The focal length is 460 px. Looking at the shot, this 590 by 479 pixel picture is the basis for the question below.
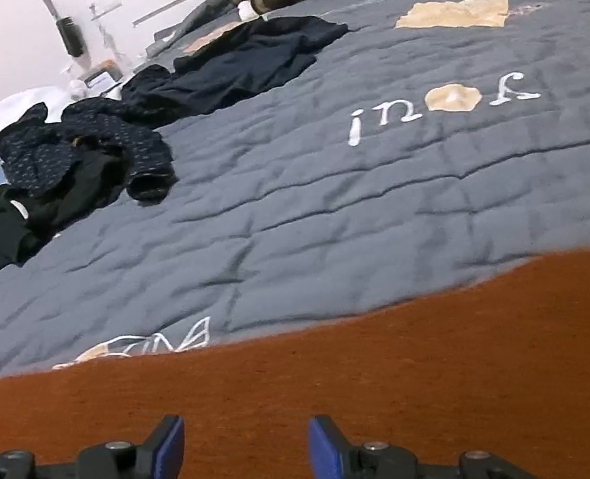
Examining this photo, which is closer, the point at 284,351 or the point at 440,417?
the point at 440,417

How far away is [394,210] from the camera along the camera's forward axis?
12.72 inches

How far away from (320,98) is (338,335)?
37.2cm

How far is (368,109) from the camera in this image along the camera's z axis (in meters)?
0.47

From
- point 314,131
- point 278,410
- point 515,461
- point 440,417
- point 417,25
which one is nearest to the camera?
point 515,461

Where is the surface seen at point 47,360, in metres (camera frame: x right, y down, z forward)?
(-0.199, 0.093, 0.329)

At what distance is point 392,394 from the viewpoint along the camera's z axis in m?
0.19

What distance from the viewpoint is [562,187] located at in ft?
0.93

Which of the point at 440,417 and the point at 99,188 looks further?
the point at 99,188

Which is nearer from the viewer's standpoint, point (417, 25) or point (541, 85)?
point (541, 85)

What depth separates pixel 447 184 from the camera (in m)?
0.33

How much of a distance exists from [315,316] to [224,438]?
93 mm

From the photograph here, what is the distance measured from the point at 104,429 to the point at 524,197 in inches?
11.76

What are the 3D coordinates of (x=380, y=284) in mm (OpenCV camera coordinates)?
(50, 25, 270)

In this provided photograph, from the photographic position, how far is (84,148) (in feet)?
1.91

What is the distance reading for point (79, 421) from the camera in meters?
0.24

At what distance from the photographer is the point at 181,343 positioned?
0.955 feet

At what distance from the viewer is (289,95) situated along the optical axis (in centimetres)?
58.9

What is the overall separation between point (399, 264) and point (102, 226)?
341 mm

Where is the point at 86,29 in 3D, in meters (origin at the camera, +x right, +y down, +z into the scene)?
(-0.840, -0.927, 1.696)

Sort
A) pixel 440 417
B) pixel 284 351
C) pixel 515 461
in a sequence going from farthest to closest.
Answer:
pixel 284 351 → pixel 440 417 → pixel 515 461

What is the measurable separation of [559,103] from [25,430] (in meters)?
0.50

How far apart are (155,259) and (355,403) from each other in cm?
24.5
